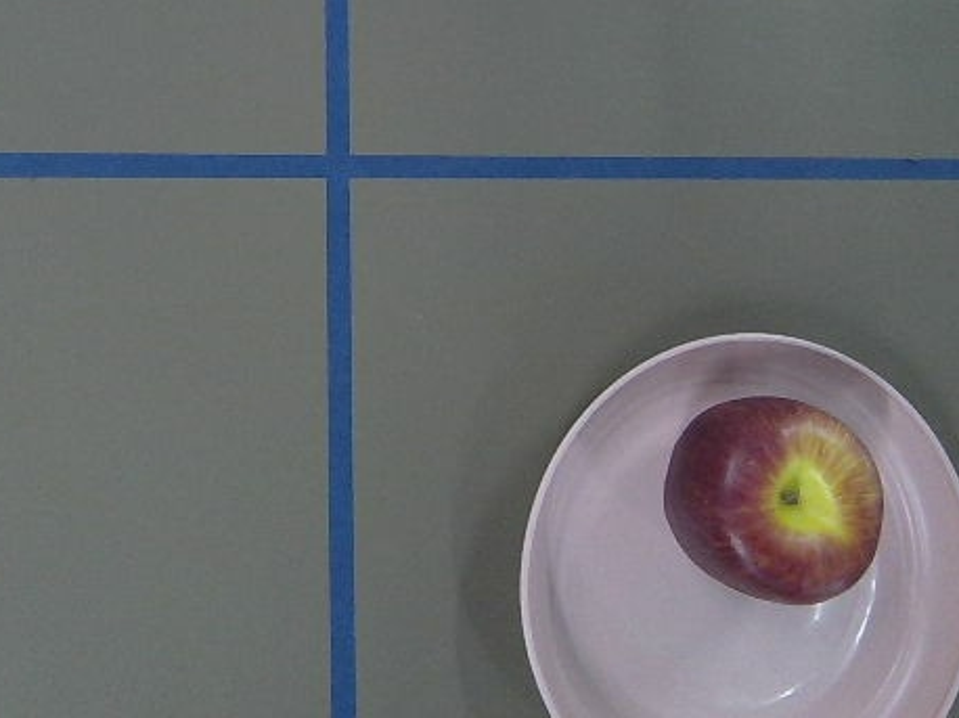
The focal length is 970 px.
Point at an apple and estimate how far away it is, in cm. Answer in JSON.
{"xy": [771, 488], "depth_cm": 36.2}
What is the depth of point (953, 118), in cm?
45.9
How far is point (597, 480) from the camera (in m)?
0.410
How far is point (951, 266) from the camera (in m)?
0.452
